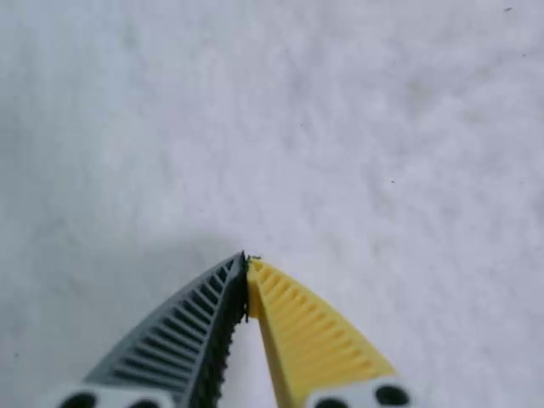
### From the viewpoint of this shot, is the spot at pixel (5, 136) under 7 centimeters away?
no

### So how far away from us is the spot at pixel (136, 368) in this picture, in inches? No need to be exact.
3 inches

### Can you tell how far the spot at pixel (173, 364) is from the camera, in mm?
82 millimeters

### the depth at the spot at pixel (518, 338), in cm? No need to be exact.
13 centimeters

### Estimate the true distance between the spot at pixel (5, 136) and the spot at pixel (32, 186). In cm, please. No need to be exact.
2 centimeters

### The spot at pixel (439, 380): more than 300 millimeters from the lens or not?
no

